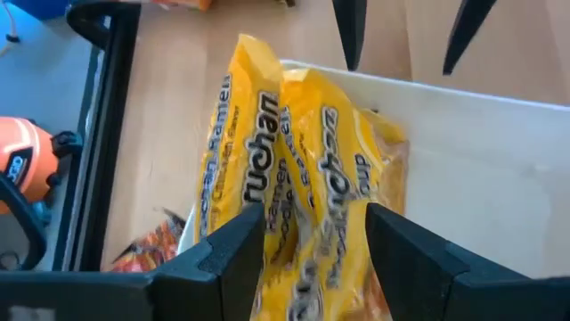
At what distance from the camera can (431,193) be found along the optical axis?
19.8 centimetres

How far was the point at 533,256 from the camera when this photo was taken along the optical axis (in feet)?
0.565

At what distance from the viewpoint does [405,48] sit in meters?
0.229

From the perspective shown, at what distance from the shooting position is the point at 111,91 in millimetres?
306

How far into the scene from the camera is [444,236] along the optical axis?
0.189 meters

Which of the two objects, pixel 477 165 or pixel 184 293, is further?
pixel 477 165

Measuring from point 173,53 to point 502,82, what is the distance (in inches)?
11.91

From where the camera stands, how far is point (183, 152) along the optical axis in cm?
27.4

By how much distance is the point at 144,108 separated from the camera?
30.3 centimetres

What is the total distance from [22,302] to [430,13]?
0.280 meters

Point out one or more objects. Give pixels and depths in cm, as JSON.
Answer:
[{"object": "white tray", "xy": [482, 169], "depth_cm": 19.2}]

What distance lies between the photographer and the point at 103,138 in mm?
293

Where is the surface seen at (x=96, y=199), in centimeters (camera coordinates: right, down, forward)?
(-18.5, 3.5, 27.8)

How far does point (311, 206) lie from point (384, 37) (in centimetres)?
18.3

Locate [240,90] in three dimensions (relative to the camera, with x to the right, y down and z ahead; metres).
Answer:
(-0.021, -0.033, 0.130)

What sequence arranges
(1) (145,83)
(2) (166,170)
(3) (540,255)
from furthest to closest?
1. (1) (145,83)
2. (2) (166,170)
3. (3) (540,255)

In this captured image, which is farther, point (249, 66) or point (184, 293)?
point (249, 66)

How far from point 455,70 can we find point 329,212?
170mm
